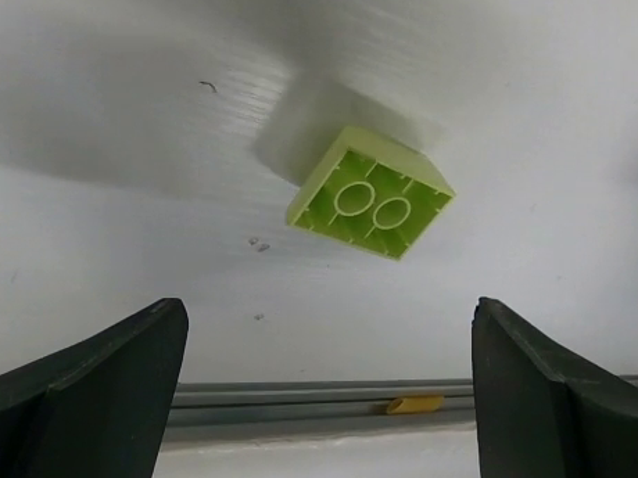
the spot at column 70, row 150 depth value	5.9 inches
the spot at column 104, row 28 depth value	5.2 inches
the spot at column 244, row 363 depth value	9.5 inches
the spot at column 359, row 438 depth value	12.3 inches
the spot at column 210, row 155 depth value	6.5 inches
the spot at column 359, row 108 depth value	6.6 inches
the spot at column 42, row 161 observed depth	5.9 inches
